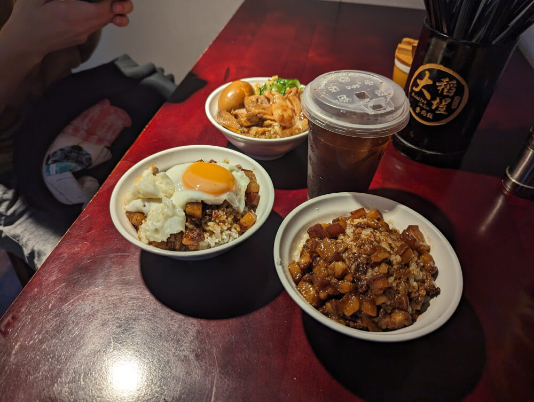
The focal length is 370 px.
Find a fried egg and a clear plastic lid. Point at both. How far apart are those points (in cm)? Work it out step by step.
Fried egg: at (180, 192), depth ~ 32.3 cm
Clear plastic lid: at (355, 104), depth ~ 29.8 cm
Gap across the image ~ 16.5 cm
Depth gap = 32.3 - 29.8 = 2.5 cm
Total distance = sqrt(gap across the image**2 + depth gap**2) = sqrt(16.5**2 + 2.5**2) = 16.7 cm
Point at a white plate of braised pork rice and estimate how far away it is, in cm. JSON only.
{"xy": [368, 266], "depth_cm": 28.6}
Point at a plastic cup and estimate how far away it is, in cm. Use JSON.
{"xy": [350, 128], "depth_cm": 29.4}
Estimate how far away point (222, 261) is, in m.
0.344
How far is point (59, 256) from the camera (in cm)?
34.6
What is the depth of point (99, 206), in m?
0.394
